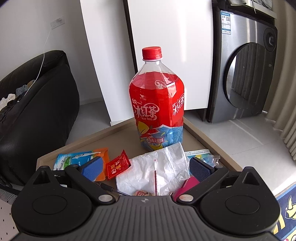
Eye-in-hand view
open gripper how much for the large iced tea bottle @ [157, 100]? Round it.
roughly 4 in
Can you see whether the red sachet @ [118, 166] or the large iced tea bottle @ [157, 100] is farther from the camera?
the red sachet
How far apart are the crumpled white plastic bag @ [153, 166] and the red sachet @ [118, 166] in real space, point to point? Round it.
roughly 3 in
